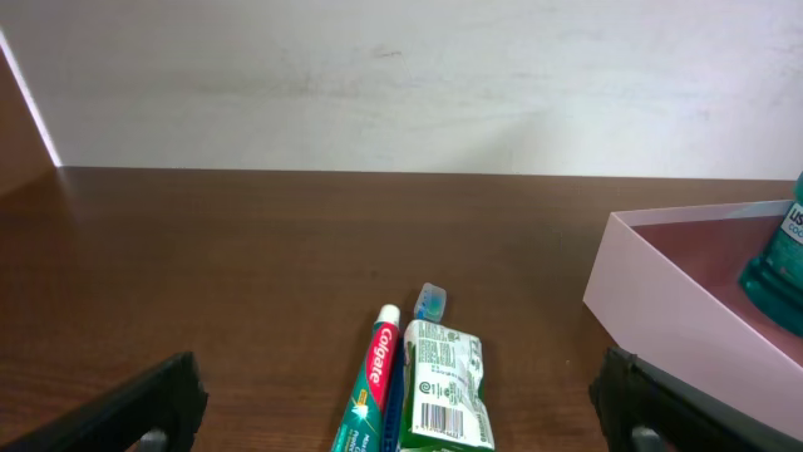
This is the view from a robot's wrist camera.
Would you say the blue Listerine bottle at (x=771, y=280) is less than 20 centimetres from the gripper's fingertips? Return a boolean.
false
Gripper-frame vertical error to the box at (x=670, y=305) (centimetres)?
down: 8.7 centimetres
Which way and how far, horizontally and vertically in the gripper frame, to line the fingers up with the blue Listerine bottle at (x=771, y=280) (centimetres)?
right: 32.1 centimetres and down: 12.4 centimetres
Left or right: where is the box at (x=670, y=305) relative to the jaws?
right
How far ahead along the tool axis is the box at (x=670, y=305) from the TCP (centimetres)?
14.1 centimetres
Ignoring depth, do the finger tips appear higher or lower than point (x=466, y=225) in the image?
lower
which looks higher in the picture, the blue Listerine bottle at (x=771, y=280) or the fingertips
the blue Listerine bottle at (x=771, y=280)
